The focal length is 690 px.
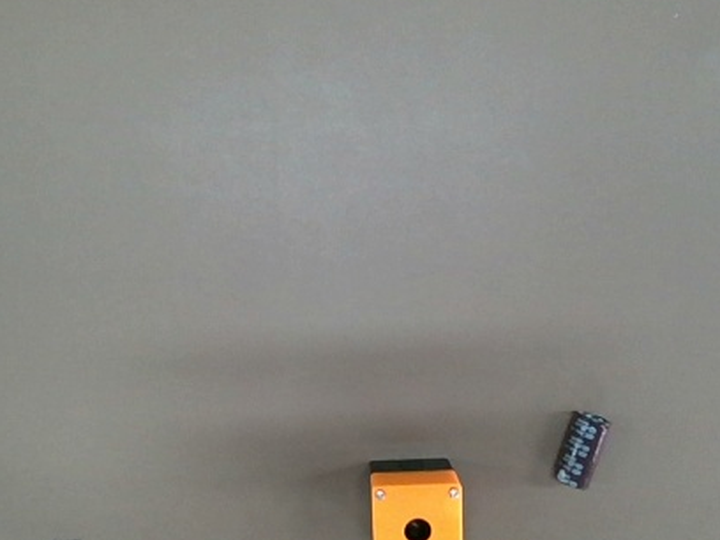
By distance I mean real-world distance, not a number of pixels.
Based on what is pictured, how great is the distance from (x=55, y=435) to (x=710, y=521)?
59.1 centimetres

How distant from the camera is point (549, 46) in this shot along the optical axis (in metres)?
0.578

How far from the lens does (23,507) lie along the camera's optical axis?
1.941ft

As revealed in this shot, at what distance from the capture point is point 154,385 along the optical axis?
58.7 centimetres

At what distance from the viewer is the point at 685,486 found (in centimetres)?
60.3

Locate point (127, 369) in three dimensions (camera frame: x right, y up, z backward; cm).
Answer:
(-20.3, -8.7, -58.6)

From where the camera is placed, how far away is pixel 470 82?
0.578 metres

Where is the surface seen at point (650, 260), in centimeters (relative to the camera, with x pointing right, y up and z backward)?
(24.7, 0.8, -59.1)

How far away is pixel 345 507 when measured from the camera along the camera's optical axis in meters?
0.598

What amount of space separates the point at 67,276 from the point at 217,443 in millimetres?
195

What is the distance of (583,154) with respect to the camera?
584mm

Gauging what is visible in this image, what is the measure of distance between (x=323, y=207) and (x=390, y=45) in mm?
144

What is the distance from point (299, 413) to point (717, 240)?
1.271 feet

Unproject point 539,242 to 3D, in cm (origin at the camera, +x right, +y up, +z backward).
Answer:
(15.2, 2.2, -58.8)

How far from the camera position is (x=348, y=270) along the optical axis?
23.05 inches

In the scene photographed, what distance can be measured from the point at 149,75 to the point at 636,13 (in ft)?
1.326

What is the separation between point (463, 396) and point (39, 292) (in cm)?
37.9

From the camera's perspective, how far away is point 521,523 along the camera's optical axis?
602mm
